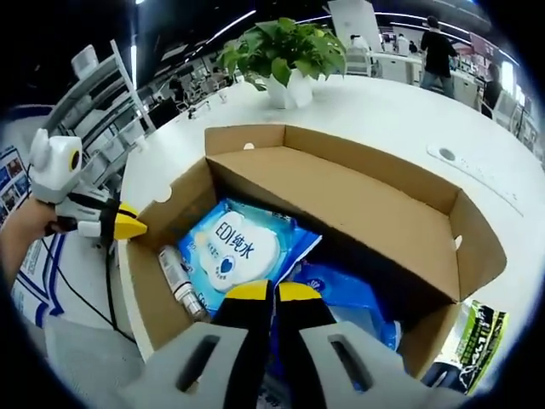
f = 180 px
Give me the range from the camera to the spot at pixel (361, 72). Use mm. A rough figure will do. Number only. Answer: 2110
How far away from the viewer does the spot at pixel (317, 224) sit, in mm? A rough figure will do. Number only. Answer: 119
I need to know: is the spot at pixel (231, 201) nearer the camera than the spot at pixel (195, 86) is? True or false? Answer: true
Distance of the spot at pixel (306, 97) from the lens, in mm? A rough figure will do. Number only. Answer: 494
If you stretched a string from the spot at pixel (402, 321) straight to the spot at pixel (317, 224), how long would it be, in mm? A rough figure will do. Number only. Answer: 105
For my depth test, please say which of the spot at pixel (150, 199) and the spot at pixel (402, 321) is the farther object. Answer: spot at pixel (150, 199)
